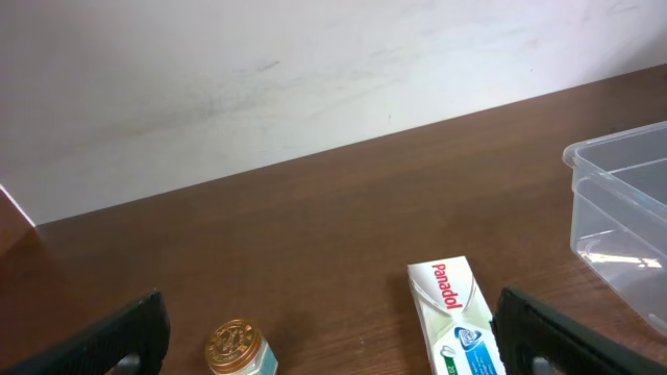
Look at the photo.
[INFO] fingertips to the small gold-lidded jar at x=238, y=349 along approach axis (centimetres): 9
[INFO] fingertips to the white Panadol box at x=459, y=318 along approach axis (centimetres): 11
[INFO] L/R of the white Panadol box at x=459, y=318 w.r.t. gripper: right
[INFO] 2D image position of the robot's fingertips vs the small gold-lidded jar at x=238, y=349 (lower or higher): higher
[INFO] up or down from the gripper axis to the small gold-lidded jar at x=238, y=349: down
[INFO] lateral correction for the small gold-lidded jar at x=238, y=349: left
